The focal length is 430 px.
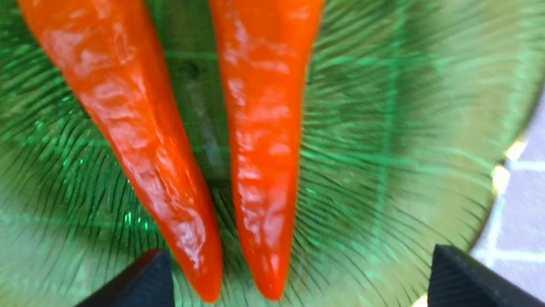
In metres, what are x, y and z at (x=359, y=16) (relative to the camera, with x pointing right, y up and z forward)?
(0.034, 0.054, 0.171)

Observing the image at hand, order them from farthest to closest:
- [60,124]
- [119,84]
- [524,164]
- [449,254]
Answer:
1. [60,124]
2. [524,164]
3. [119,84]
4. [449,254]

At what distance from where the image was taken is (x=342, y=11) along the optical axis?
0.172m

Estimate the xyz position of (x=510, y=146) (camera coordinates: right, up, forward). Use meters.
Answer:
(0.098, 0.003, 0.177)

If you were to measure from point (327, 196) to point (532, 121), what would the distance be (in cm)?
8.8

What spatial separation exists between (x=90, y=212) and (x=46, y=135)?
0.040m

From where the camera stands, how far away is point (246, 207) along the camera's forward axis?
17.1 centimetres

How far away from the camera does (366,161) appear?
0.605ft

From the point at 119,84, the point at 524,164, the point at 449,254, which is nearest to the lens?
the point at 449,254

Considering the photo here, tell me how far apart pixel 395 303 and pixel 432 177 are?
0.207 ft

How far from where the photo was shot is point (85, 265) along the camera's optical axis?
21.3cm

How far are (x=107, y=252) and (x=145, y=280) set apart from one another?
12.5 centimetres

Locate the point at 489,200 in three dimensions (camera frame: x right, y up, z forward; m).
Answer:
(0.091, -0.020, 0.180)

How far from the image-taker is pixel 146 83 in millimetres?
156

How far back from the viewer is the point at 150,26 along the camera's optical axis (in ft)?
0.542

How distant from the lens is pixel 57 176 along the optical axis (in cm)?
20.7

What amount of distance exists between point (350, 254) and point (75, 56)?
5.28 inches

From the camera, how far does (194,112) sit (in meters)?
0.192

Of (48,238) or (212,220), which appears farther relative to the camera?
(48,238)

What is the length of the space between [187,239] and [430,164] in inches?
4.06

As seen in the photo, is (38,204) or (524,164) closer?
(524,164)

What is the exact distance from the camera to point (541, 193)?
0.180 m
